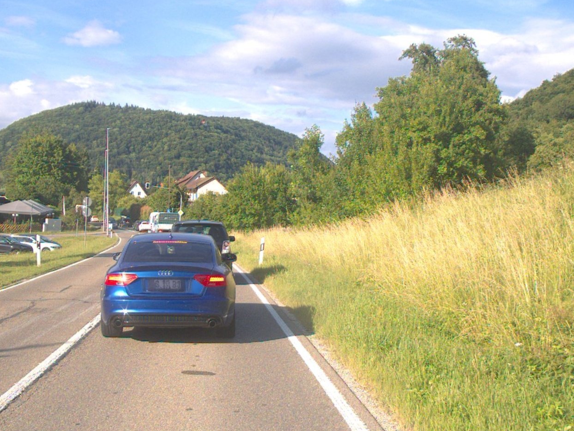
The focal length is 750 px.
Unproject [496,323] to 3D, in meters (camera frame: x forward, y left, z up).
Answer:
(9.32, -2.56, -1.26)

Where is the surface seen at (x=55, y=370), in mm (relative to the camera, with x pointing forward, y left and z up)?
(7655, 2416, -1541)

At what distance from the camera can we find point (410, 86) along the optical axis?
135 ft

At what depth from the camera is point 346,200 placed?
3240 centimetres

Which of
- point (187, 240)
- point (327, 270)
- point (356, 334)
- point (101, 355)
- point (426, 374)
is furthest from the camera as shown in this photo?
point (327, 270)

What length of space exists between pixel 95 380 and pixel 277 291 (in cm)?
976

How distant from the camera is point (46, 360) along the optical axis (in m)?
8.15

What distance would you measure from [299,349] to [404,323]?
1742mm

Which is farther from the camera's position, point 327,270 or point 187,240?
point 327,270

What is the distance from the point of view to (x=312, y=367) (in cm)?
812

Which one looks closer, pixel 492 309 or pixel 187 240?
pixel 492 309

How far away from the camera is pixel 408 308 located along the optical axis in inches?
475

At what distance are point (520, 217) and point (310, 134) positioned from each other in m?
31.5

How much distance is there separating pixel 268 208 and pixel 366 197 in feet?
125

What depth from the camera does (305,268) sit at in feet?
70.6

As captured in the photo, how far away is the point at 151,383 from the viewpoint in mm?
7187

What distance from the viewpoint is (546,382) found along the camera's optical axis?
21.0ft

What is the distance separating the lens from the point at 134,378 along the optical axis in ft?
24.2

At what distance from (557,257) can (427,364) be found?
14.4 ft

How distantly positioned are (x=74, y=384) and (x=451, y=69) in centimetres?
3460

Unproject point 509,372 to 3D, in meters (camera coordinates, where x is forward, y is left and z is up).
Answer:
(6.98, -2.04, -1.37)

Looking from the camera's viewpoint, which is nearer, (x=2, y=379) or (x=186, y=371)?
(x=2, y=379)

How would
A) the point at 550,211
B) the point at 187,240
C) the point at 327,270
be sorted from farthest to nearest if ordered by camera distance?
the point at 327,270
the point at 550,211
the point at 187,240
